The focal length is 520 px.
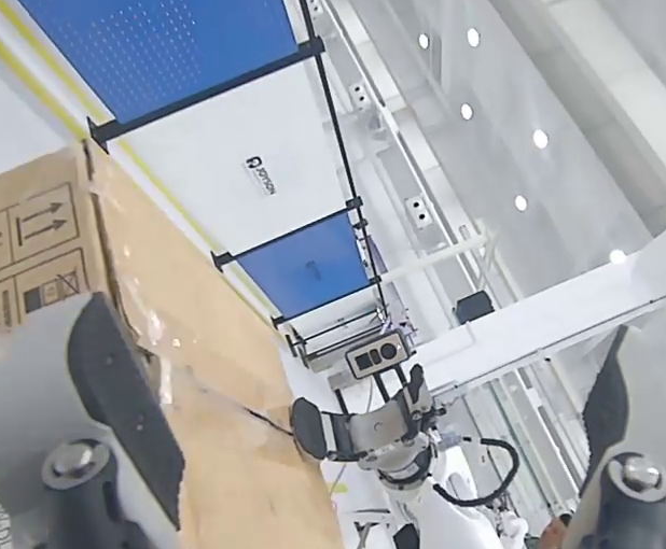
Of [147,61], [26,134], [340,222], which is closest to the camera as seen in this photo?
[26,134]

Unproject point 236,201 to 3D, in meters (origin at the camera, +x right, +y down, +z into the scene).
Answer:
(-0.607, -0.462, 3.364)

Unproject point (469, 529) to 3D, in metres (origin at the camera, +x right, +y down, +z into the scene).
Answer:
(0.146, 0.275, 0.525)

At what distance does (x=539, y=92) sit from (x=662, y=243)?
3.560 meters

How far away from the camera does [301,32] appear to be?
2515mm

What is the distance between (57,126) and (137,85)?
420mm

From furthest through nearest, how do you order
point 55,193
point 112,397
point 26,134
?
point 26,134, point 55,193, point 112,397

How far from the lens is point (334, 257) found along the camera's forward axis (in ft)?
14.386

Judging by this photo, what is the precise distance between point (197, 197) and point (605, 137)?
7.543m

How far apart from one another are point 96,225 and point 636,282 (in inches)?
319.79

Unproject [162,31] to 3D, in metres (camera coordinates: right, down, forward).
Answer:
(-0.716, -1.020, 2.248)

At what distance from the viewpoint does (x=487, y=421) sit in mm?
8631

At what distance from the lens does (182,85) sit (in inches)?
98.65

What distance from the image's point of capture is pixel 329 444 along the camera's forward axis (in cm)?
46.9

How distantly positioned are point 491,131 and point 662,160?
294.2cm

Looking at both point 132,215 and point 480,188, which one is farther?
point 480,188

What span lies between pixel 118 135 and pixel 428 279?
6.466m

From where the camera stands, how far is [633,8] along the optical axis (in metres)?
7.736

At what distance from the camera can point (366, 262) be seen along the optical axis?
4617 millimetres

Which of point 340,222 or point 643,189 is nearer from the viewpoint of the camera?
point 340,222

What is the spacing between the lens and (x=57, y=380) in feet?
0.285

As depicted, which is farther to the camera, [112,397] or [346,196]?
[346,196]

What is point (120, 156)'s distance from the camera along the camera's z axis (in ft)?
8.958
